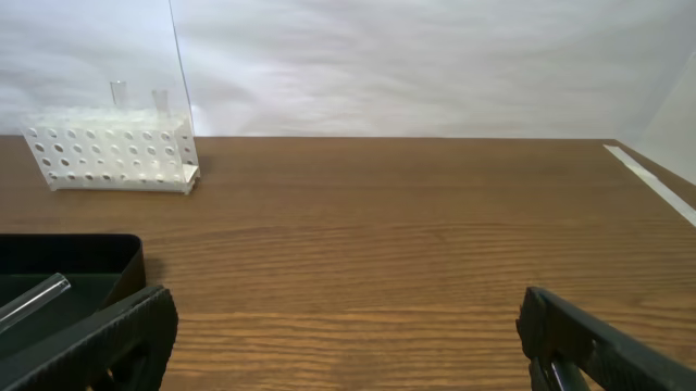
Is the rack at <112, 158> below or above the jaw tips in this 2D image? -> Above
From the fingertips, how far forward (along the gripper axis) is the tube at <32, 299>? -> 117 mm
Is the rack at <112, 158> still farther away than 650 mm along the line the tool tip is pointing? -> No
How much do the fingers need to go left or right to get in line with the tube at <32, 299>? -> 277 mm left
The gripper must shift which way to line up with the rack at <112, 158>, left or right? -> Left
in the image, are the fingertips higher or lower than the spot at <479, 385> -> Higher
